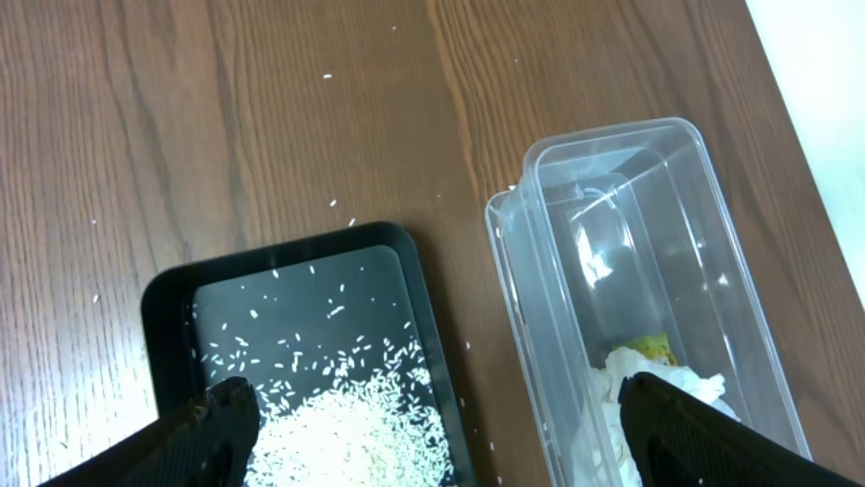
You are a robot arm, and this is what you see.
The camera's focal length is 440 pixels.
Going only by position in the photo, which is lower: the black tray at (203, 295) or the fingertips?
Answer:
the fingertips
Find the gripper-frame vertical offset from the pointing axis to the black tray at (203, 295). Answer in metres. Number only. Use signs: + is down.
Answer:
0.11
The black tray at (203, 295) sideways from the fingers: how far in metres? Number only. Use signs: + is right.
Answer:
-0.17
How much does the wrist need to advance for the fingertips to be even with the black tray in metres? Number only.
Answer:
0.20
